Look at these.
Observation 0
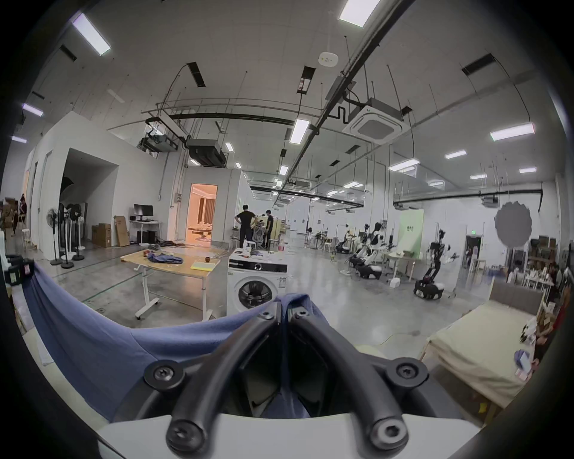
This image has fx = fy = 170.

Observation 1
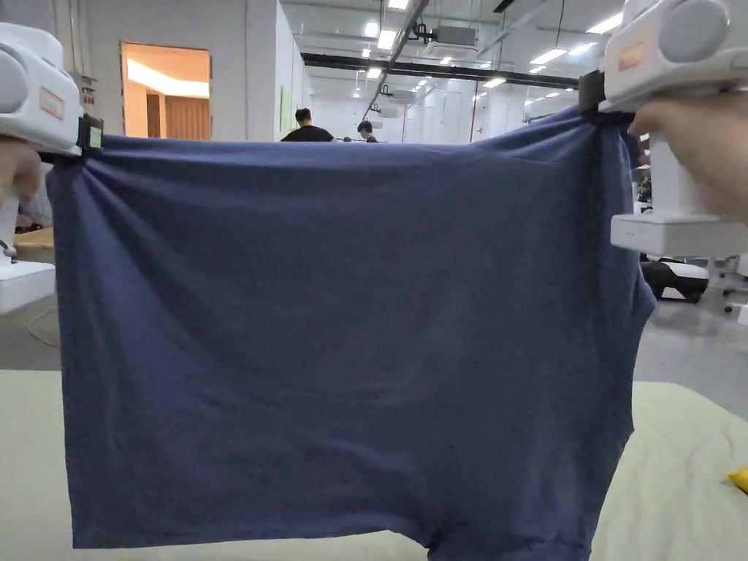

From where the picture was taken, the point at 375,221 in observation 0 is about 631 cm away.
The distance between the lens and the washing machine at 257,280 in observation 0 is 161 cm.
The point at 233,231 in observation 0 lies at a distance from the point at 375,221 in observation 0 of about 563 cm.
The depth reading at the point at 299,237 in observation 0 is 798 cm.
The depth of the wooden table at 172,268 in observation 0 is 130 cm.
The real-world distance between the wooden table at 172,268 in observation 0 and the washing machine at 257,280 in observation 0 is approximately 83 cm.
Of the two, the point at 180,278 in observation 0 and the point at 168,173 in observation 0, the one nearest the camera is the point at 180,278 in observation 0.
